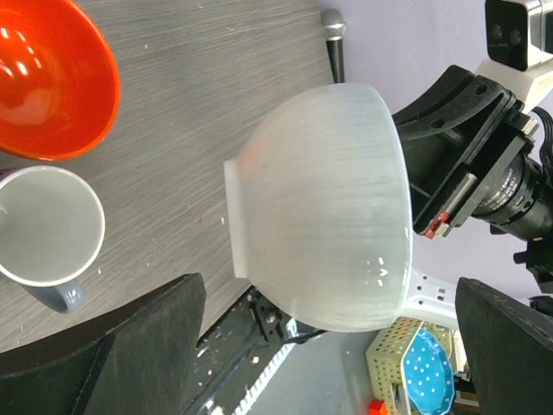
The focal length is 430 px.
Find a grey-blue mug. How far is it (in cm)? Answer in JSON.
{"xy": [36, 230], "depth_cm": 27.4}
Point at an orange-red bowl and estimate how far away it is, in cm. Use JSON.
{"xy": [21, 69], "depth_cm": 28.8}
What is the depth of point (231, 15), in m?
0.51
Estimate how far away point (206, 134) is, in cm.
47.6
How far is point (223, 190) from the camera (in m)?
0.50
